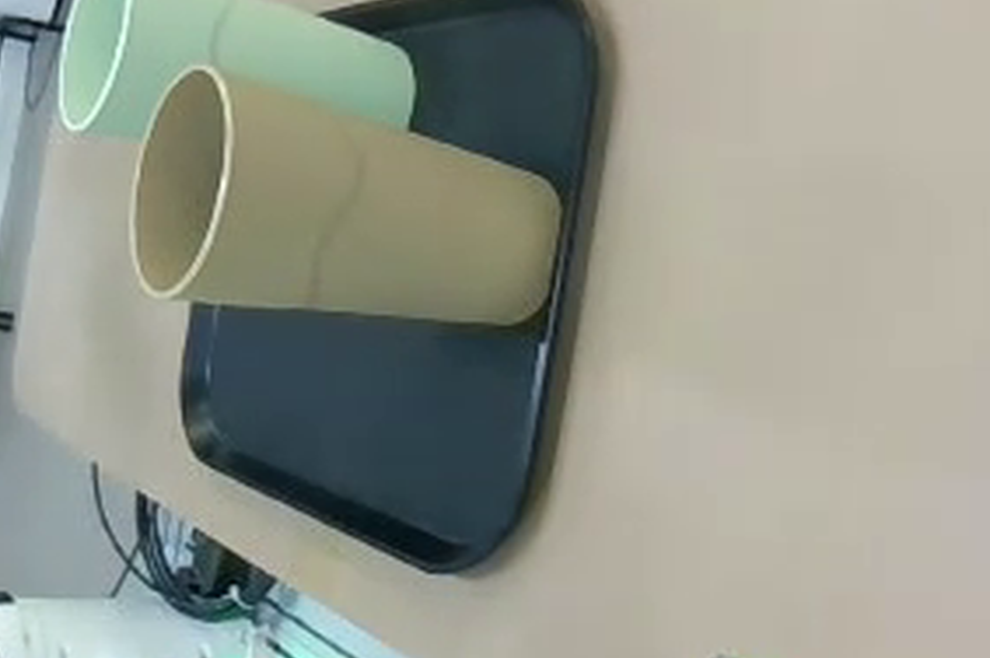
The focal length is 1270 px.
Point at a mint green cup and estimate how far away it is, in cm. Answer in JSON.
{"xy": [152, 22], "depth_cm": 52.8}
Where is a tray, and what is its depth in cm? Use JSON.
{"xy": [383, 425], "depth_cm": 60.6}
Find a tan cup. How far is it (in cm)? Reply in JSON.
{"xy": [292, 204], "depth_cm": 43.0}
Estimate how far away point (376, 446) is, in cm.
60.7
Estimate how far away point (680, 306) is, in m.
0.452
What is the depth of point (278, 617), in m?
0.966
